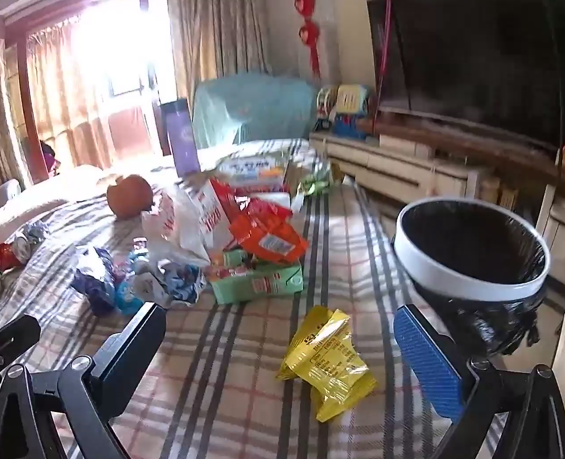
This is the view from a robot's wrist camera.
Tell me the distance from the viewpoint to pixel <44, 246>. I need it in millimetres. No need to be exact. ~348 mm.
Tell me if pixel <264, 188> is nearer to the camera than 300 mm. No.
From where this photo was taken, how far away is pixel <75, 143> in millimetres? No need to be exact. ~2750 mm.
how much behind pixel <411, 40> is pixel <251, 91>
I need it in millimetres. No need to be exact. ~812 mm.
